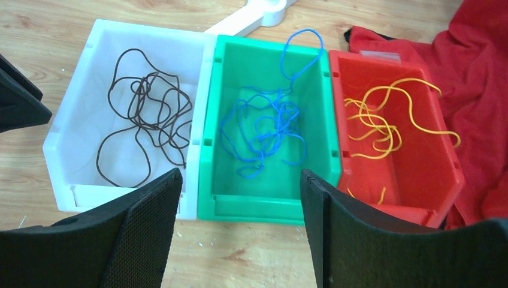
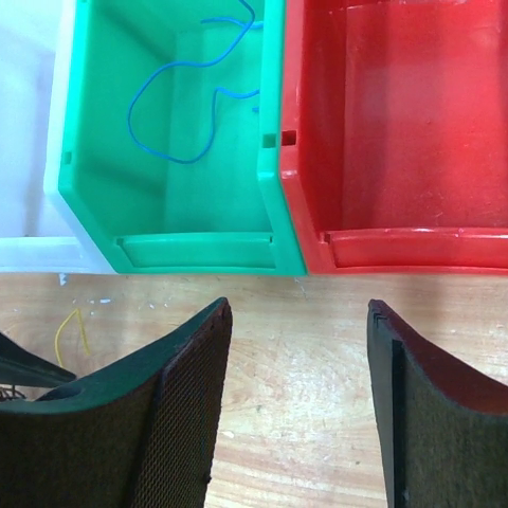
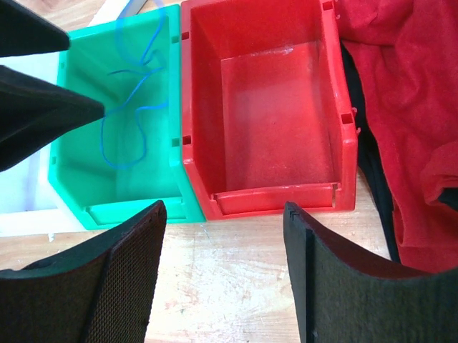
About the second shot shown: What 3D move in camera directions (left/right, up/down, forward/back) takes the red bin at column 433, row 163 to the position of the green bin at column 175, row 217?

15.9 cm left, 2.7 cm down, 4.3 cm forward

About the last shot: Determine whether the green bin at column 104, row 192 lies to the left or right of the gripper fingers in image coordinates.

left

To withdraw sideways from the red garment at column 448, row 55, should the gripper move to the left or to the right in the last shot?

left

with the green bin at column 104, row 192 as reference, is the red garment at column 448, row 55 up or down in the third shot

up

